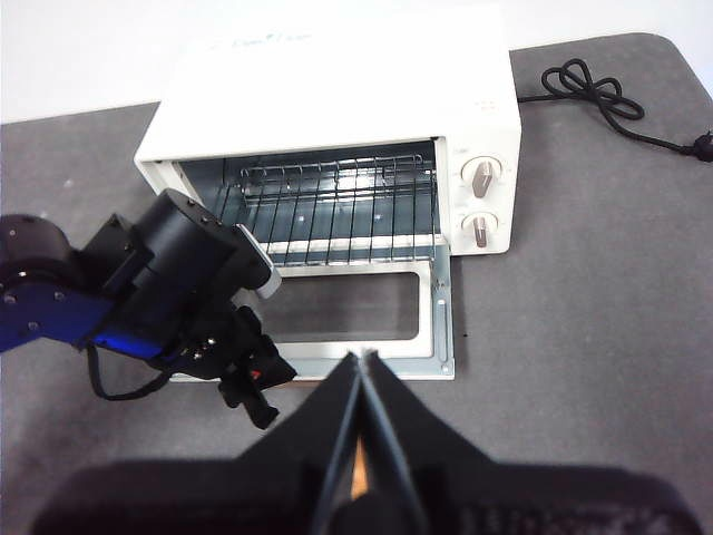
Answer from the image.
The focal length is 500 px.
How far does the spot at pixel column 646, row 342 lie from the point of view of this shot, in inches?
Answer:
The depth is 19.8 in.
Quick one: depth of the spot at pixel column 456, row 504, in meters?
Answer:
The camera is 0.053 m from the spot at pixel column 456, row 504.
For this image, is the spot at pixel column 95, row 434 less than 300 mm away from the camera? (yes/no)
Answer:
no
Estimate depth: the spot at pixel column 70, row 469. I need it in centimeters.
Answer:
The camera is 51.0 cm from the spot at pixel column 70, row 469.
